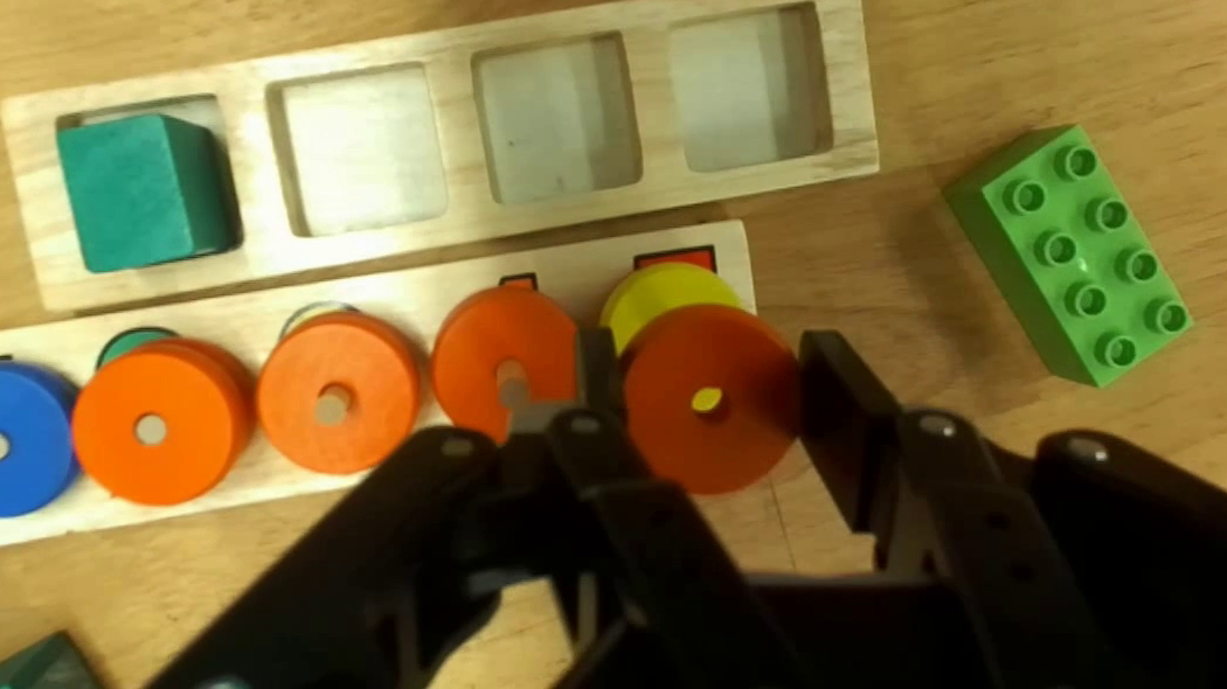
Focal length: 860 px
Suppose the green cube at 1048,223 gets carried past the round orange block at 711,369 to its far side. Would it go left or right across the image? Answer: Left.
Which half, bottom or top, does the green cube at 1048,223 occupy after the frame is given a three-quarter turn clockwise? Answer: Top.
